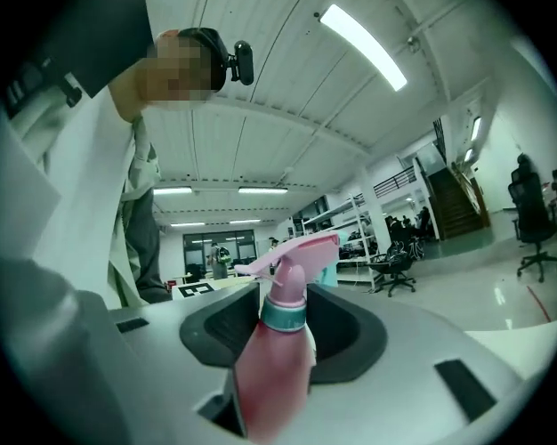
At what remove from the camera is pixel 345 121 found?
183.4 cm

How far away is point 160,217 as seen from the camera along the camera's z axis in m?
4.04

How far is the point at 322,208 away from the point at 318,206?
0.630 feet

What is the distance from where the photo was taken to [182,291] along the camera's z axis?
0.563 ft

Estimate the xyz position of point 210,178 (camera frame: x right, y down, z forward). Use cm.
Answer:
(-162.6, -104.7, 293.0)

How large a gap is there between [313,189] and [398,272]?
10.553ft

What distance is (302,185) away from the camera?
4.05 meters

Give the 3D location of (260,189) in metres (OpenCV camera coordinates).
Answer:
(-0.446, -0.816, 3.214)

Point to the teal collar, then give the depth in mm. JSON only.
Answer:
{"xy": [282, 316], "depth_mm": 83}

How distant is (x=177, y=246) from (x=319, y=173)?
566.4 centimetres

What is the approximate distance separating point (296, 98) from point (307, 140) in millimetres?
888

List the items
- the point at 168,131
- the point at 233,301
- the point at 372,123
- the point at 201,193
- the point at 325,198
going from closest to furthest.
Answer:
1. the point at 233,301
2. the point at 168,131
3. the point at 372,123
4. the point at 201,193
5. the point at 325,198

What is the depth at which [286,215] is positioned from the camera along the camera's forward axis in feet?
17.27

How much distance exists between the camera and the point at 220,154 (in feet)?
7.40

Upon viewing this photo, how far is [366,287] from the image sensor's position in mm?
2313

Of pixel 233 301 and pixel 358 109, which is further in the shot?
pixel 358 109

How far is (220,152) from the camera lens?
2.21 metres

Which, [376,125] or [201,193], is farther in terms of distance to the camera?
[201,193]
